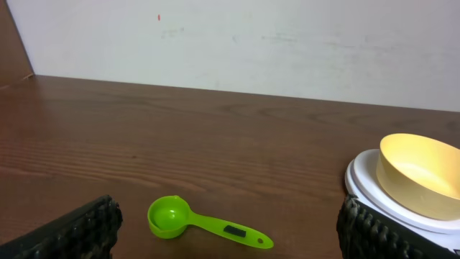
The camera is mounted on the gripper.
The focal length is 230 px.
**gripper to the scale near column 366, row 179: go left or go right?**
right

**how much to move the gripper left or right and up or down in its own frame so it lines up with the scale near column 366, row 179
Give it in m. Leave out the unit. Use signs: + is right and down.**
[0.179, 0.121]

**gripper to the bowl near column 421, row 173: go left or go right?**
right

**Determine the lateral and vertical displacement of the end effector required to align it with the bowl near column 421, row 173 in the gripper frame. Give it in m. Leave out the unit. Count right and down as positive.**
[0.260, 0.120]

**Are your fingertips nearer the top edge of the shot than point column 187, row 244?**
yes

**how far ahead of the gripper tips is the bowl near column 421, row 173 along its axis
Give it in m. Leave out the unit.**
0.188

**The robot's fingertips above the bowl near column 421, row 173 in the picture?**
no

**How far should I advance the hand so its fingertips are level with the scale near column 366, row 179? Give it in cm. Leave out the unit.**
17.6

